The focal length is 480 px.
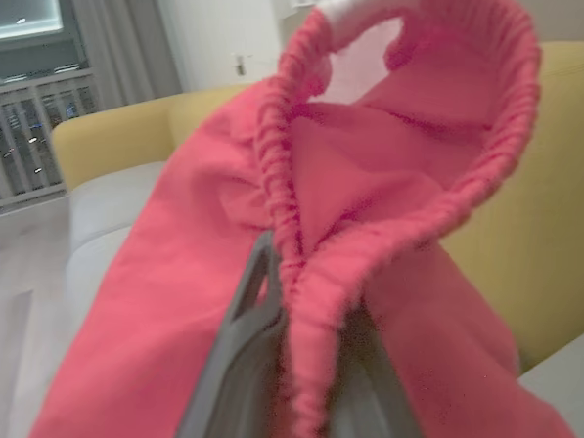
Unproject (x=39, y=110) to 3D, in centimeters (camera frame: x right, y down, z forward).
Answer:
(-188.0, -80.7, 351.4)

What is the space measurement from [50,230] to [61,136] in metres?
0.86

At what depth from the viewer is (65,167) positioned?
2.67m

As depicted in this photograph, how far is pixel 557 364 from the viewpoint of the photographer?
0.53 metres

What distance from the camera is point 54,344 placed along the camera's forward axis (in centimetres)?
164.2

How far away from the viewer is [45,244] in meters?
2.90

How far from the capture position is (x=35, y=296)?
6.913ft

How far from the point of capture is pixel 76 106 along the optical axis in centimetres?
361.1

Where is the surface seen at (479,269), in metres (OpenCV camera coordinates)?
(0.290, 0.078, 0.738)

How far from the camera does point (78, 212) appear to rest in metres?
1.95

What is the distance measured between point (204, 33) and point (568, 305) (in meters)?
2.50

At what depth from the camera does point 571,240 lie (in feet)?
2.15

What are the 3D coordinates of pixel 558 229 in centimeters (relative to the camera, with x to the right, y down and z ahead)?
(36.2, 1.4, 64.6)

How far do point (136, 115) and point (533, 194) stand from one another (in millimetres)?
2429

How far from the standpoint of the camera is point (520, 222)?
0.66m
